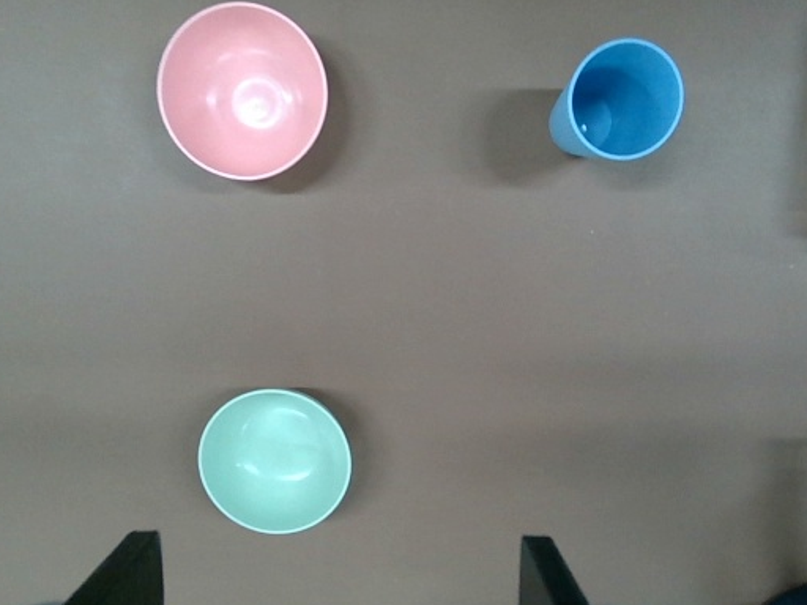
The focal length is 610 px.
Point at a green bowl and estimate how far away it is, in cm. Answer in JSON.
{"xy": [275, 460], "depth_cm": 58.1}
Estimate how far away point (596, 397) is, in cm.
57.9
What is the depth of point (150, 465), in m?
0.595
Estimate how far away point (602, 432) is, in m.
0.584
